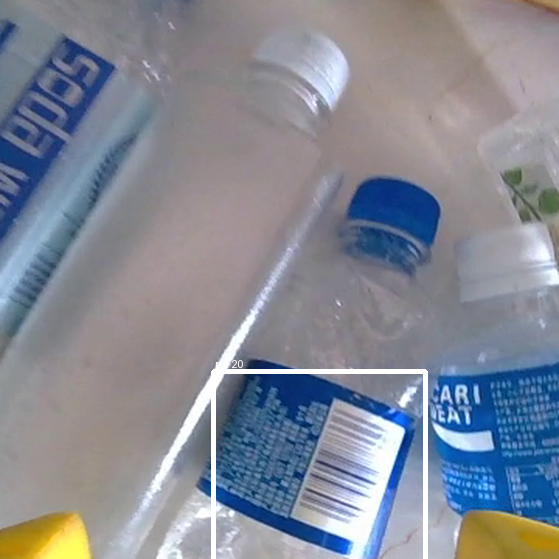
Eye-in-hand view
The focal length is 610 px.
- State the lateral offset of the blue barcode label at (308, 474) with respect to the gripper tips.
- Right: 1.0 cm.
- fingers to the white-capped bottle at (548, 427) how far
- Roughly 10.8 cm.
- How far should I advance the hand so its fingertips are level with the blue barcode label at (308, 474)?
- Roughly 5.7 cm.
